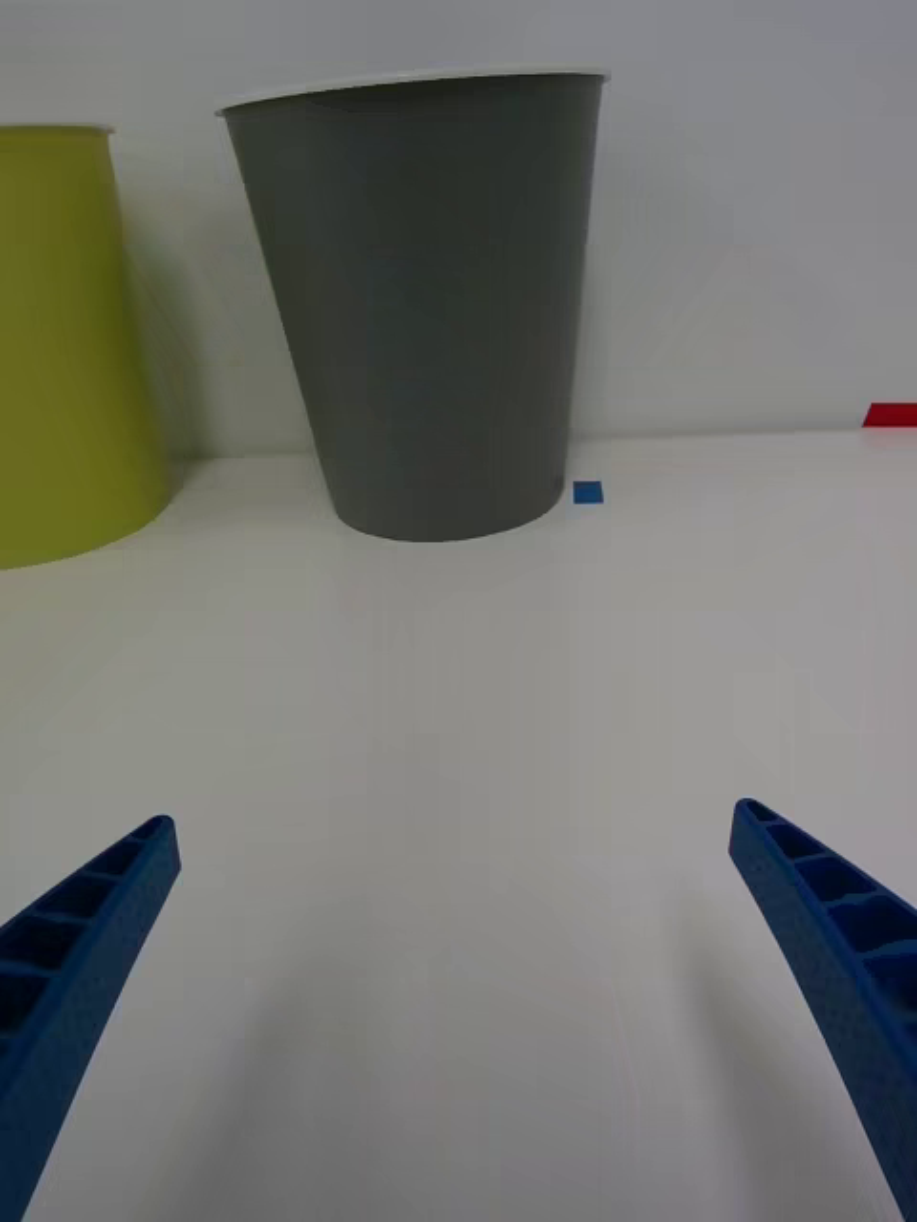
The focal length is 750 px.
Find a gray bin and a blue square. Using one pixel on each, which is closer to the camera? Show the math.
Gray bin: at (428, 287), depth ≈ 35.9 cm
Blue square: at (581, 489), depth ≈ 50.1 cm
Compare the depths: 35.9 < 50.1
Closer: gray bin
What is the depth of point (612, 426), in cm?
58.0
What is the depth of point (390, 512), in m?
0.444
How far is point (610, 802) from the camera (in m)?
0.262
